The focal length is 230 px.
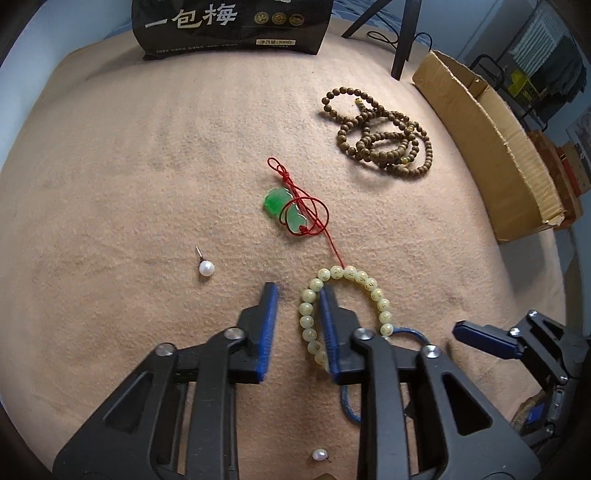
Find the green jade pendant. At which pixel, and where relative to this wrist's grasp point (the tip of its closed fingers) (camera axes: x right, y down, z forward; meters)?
(284, 209), offset (-0.007, -0.049, 0.004)

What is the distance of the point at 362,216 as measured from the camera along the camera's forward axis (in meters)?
0.146

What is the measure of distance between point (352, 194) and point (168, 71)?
23.3 centimetres

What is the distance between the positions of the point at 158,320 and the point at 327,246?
108 millimetres

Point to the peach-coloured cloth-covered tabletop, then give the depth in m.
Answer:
(130,166), 0.129 m

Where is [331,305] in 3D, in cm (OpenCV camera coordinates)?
(1.6, 3.3, 10.0)

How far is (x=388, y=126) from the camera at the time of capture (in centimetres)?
18.6

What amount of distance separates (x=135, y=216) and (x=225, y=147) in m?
0.078

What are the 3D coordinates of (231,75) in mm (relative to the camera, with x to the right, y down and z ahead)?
(-64, -156, 178)

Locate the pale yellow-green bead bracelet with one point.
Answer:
(344,295)

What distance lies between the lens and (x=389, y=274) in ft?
0.445

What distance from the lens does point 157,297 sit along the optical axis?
0.107m

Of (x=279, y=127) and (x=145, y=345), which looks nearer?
(x=145, y=345)

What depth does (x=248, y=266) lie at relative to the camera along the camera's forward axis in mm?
123

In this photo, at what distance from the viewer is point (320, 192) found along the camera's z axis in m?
0.147

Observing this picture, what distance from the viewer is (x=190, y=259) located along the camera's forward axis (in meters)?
0.118

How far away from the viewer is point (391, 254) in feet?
0.461

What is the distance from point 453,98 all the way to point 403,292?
226 millimetres

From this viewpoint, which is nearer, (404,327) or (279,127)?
(404,327)

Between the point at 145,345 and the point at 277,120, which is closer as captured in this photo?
the point at 145,345
